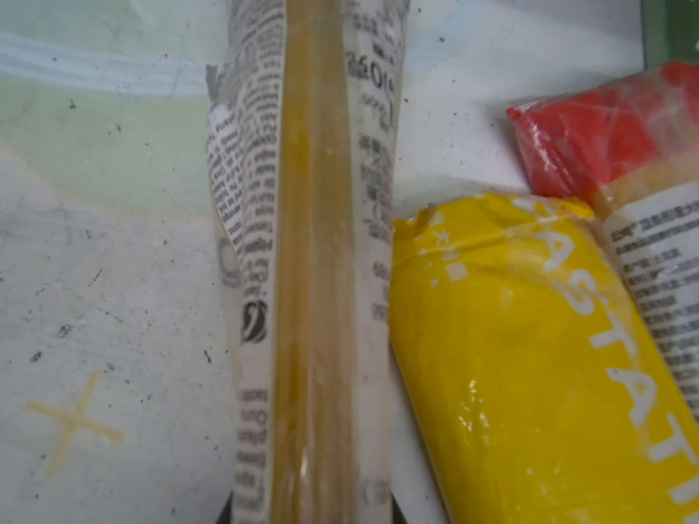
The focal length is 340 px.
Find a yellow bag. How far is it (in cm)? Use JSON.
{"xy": [594, 510], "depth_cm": 8.9}
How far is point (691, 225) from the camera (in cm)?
11.1
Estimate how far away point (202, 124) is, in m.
0.14
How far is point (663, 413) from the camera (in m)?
0.10
